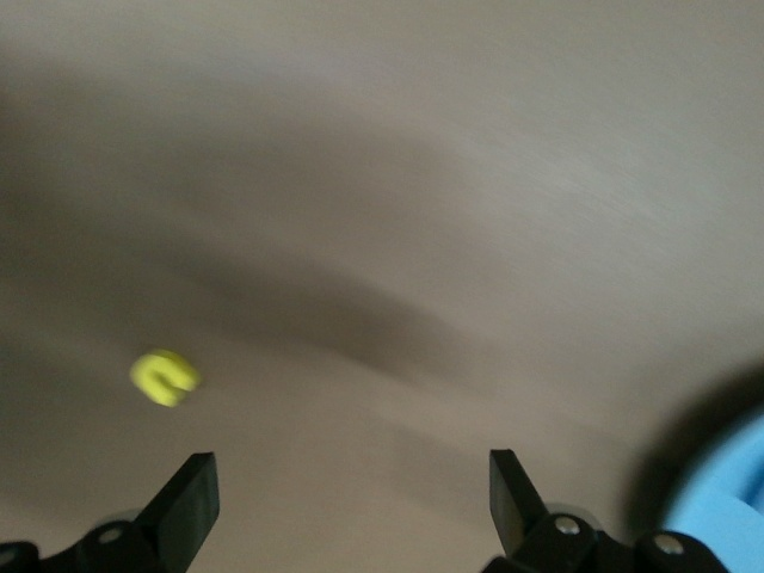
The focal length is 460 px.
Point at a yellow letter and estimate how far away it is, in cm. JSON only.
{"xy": [165, 377], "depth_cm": 23.1}
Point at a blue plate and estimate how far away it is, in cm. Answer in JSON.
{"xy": [728, 503], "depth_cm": 22.4}
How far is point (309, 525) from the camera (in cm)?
25.6
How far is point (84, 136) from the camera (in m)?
0.208
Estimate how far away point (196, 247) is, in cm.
21.8
